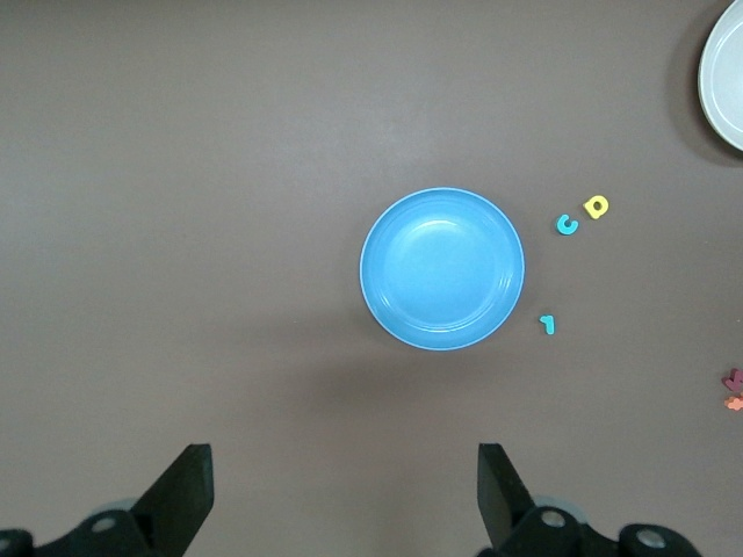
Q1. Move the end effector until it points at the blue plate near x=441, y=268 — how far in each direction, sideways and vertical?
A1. Approximately 0.092 m right and 0.046 m up.

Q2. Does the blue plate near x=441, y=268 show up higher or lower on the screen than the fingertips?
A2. The blue plate near x=441, y=268 is higher in the photo.

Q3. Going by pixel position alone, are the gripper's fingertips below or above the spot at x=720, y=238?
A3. In the picture, the gripper's fingertips are below the spot at x=720, y=238.

